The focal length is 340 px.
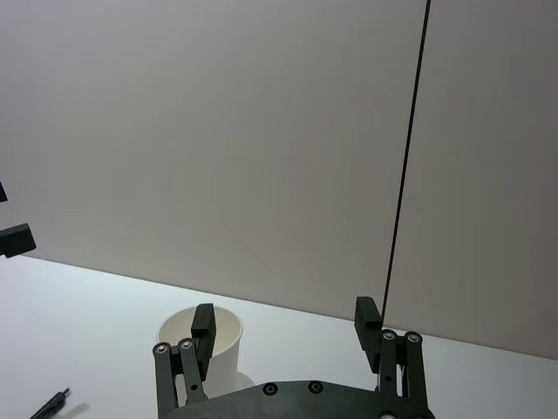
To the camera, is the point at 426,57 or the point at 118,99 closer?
the point at 426,57

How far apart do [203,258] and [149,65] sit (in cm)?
32.0

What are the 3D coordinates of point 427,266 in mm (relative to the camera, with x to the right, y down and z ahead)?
(216, 81, 489)

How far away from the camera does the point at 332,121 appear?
46.0 centimetres

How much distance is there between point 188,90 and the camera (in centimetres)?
50.3

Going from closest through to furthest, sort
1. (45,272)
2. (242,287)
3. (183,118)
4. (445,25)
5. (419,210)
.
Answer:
(445,25)
(419,210)
(183,118)
(242,287)
(45,272)

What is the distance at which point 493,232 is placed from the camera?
444mm

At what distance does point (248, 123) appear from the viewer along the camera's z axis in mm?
495

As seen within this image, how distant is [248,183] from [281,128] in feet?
0.33

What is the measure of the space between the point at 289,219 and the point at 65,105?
1.367ft

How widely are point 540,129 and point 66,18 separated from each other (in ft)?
2.16

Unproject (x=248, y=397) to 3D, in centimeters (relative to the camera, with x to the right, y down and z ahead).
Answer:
(-0.8, 5.7, 10.4)

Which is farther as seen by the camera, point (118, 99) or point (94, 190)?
point (94, 190)

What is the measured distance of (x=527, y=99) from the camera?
1.257 feet

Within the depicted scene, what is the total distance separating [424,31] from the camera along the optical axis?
0.40 metres

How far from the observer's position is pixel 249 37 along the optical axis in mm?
454

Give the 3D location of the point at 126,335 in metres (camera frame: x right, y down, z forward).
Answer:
(-0.226, 0.189, 0.514)

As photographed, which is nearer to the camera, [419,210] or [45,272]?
[419,210]

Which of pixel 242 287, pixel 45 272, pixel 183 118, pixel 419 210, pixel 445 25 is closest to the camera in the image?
pixel 445 25

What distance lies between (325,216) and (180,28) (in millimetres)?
336

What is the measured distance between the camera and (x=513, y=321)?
1.563ft

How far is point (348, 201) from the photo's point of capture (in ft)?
1.61

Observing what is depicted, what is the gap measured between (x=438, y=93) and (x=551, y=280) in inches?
11.21
